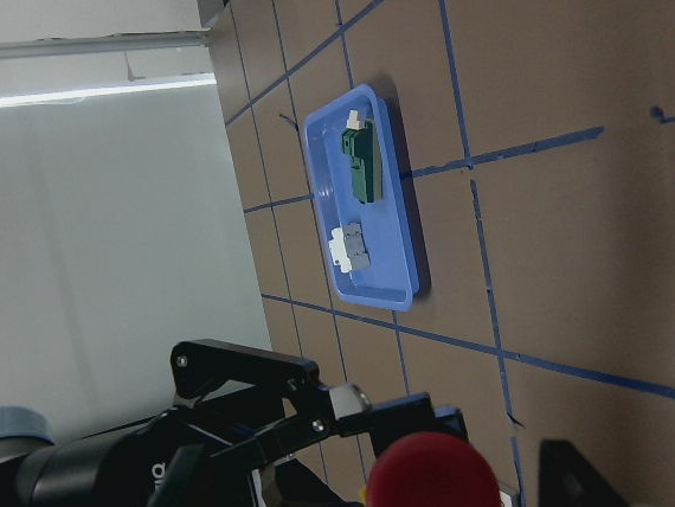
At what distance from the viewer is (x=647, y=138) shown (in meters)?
0.458

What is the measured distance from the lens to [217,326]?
92.70 inches

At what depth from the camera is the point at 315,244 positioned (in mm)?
1111

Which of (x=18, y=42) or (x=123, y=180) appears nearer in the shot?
(x=18, y=42)

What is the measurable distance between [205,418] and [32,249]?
2.169 meters

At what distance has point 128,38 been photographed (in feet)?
4.508

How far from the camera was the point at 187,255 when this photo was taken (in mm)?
2330

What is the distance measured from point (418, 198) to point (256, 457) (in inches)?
23.16

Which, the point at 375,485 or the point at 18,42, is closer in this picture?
the point at 375,485

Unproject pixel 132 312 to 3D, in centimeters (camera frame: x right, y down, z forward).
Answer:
(-83.8, 23.9, 223.4)

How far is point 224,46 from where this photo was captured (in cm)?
134.8

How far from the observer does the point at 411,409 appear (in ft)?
0.709

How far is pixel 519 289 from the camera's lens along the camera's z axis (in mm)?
628

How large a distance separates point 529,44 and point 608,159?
0.140 meters

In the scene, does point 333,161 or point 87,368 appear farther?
point 87,368

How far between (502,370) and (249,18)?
0.894 metres

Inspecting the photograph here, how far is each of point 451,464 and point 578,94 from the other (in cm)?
44.2

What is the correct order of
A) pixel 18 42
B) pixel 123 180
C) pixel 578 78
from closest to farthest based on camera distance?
pixel 578 78, pixel 18 42, pixel 123 180

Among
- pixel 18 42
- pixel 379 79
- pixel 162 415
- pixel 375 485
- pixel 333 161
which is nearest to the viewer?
pixel 375 485

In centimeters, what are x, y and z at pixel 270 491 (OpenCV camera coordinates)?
(-2.8, 10.0, 23.0)

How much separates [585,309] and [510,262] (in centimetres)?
10.4

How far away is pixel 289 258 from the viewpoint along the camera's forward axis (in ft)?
4.145

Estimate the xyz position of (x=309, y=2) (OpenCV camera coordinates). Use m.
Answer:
(-0.047, -0.418, 0.921)
